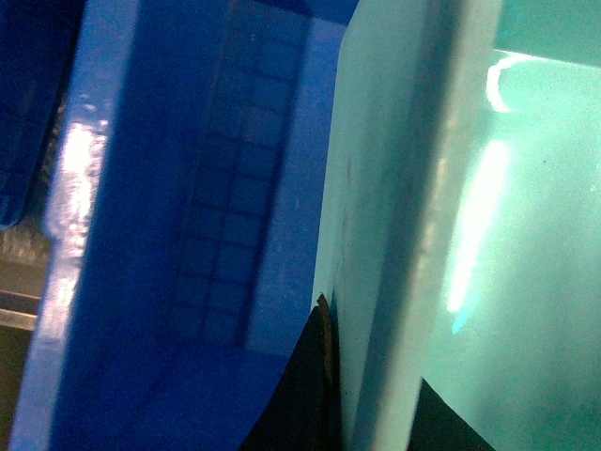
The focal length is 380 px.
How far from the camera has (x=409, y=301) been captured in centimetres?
5.4

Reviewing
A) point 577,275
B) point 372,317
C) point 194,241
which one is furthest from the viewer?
point 194,241

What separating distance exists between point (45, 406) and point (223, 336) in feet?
0.647

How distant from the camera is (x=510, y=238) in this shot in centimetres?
16.3

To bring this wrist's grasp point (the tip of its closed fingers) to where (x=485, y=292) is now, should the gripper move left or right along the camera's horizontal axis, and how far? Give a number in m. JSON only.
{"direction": "right", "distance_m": 0.067}

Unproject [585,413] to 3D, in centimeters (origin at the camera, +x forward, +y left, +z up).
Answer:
(16.2, -11.7, -7.6)

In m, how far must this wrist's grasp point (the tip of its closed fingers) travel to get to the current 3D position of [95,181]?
0.119

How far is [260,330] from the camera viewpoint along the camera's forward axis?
35.2 centimetres

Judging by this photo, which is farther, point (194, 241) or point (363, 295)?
point (194, 241)

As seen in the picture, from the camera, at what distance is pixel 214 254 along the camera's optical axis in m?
0.353

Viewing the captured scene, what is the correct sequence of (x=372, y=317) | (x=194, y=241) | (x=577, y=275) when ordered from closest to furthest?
(x=372, y=317)
(x=577, y=275)
(x=194, y=241)

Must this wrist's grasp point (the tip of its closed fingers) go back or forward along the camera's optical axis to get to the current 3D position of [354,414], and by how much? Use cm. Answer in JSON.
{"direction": "back", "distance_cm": 3.9}

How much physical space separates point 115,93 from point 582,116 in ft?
0.632

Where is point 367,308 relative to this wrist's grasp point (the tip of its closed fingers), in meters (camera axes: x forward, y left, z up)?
(-0.035, -0.001, 0.010)

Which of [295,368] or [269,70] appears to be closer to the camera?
[295,368]

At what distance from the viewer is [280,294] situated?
0.352 meters

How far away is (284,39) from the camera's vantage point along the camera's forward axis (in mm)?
352

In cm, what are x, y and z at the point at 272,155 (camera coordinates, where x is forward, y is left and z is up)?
(35.4, 3.5, 7.4)

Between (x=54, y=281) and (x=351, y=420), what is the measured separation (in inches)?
5.79

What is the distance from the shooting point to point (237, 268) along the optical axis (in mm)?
353

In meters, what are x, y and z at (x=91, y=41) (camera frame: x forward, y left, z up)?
(0.152, 0.088, 0.078)

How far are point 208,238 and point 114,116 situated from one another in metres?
0.206

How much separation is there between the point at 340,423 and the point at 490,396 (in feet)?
0.413

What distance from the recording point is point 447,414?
0.066 metres

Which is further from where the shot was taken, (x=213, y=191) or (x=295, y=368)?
(x=213, y=191)

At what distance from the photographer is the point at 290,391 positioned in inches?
2.69

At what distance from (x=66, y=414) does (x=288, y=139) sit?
0.872 ft
